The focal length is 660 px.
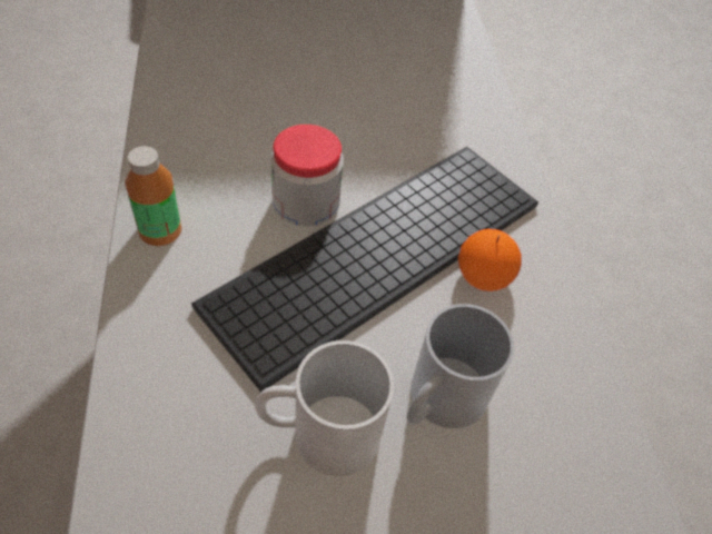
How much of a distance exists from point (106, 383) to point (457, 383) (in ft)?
1.144

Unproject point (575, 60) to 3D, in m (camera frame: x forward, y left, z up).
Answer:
(2.569, -0.853, 0.801)

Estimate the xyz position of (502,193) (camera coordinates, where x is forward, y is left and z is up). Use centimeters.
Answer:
(84.9, -18.8, 9.5)

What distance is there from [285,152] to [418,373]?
0.291 m

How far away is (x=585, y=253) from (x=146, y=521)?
64.76 inches

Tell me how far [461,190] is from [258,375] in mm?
359

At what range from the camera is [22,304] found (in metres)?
1.700

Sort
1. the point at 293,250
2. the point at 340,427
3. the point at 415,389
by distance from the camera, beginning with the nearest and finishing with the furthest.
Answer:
the point at 340,427, the point at 415,389, the point at 293,250

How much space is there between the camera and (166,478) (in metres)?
0.609

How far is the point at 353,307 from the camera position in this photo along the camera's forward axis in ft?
2.368

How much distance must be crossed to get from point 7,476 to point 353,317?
1110mm

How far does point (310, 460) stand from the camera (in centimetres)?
61.4

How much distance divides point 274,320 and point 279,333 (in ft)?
0.054

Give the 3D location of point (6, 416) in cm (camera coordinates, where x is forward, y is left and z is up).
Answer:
(151.3, 80.0, -34.2)

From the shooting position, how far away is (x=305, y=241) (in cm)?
77.8

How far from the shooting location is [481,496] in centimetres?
62.1

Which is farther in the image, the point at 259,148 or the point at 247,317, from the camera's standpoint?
the point at 259,148

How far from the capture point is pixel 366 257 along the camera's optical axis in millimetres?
766

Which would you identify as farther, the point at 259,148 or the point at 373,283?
the point at 259,148

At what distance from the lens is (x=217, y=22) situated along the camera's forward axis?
1.063m

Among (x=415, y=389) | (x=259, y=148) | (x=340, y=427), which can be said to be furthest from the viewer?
(x=259, y=148)

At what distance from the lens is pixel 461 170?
873mm

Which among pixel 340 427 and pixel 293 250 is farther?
pixel 293 250
